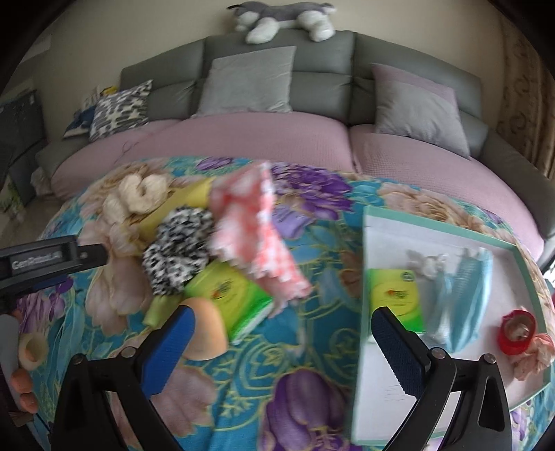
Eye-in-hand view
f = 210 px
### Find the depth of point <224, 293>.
0.159 metres.

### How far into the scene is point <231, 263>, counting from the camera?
0.175 metres.

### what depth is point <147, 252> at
0.151 metres.

